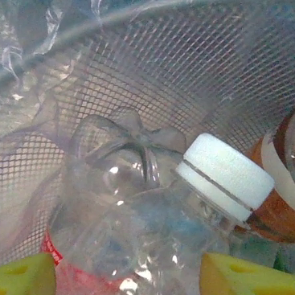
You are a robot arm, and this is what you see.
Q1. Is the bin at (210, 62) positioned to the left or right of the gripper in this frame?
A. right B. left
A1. A. right

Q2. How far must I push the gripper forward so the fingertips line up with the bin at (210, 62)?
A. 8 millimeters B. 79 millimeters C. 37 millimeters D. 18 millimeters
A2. B. 79 millimeters

